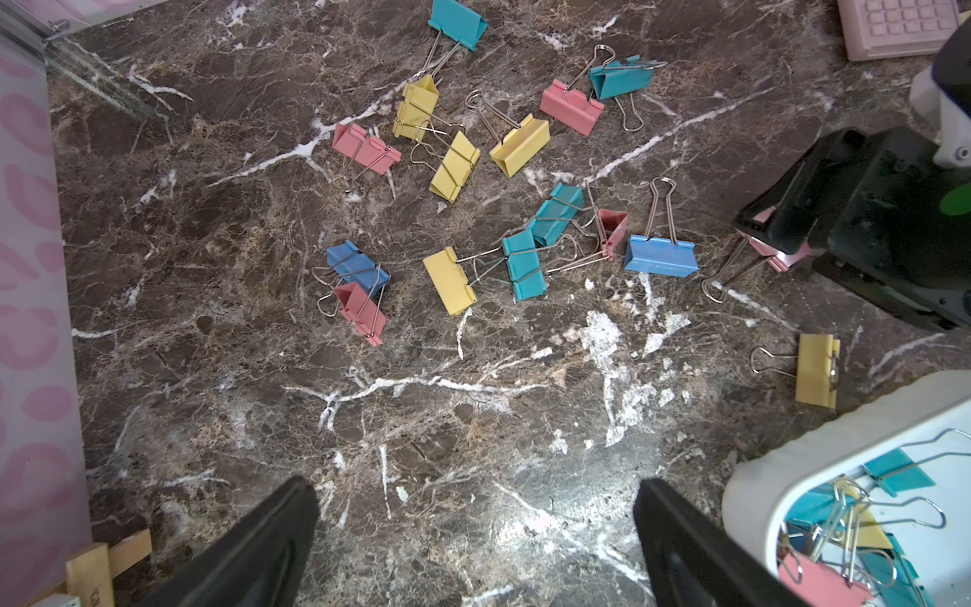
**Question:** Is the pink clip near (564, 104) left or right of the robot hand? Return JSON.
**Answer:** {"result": "right"}

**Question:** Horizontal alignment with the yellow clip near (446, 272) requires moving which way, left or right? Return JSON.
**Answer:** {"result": "left"}

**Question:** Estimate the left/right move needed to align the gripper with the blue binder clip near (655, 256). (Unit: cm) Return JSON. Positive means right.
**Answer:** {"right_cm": 14.6}

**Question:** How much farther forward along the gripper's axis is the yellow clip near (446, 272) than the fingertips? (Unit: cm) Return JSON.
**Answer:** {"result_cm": 20.1}

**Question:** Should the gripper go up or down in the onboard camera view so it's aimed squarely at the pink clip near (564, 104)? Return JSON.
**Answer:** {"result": "up"}

